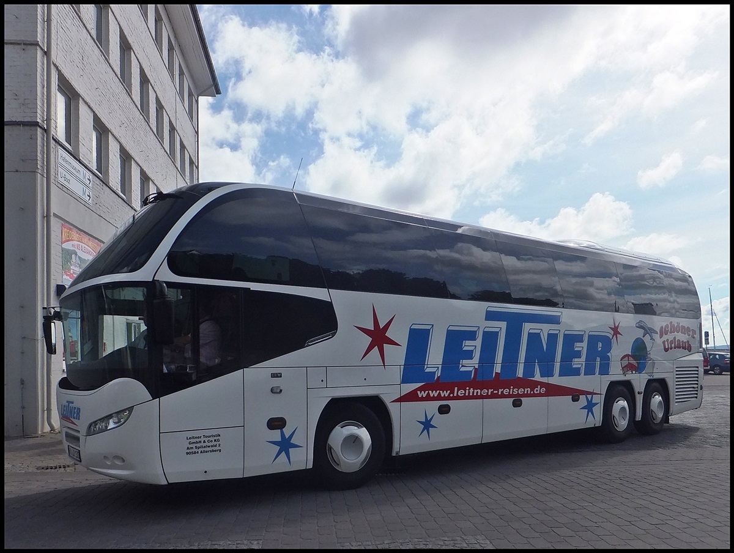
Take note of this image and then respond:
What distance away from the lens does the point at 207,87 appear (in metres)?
34.5

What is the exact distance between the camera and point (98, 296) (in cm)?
691

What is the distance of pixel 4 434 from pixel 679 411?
13.6 m

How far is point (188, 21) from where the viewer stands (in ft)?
91.0

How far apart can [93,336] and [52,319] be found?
1.24 m

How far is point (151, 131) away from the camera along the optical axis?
22.8m

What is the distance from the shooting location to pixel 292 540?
5.73m

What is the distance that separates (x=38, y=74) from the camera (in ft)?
43.7

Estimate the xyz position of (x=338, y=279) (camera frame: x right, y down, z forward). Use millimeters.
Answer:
(-351, 41, 8125)

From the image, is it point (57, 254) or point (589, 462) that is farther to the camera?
point (57, 254)

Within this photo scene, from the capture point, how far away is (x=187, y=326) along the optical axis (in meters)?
6.83

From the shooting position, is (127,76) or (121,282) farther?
(127,76)

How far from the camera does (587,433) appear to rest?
13461 mm

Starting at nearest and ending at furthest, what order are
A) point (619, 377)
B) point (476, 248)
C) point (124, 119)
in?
point (476, 248), point (619, 377), point (124, 119)

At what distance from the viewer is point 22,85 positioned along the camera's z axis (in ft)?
43.5

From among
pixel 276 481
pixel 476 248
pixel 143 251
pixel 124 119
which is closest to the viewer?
pixel 143 251

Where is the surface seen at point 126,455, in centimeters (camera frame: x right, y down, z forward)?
(-234, 175, 643)

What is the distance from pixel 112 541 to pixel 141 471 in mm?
793

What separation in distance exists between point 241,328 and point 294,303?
29.0 inches

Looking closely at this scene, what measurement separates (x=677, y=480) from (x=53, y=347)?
26.2 feet

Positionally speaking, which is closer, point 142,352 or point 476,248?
point 142,352

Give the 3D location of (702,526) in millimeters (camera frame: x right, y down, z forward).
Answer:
(3151, 2347, 6191)

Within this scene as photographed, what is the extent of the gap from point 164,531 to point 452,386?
4.48 meters
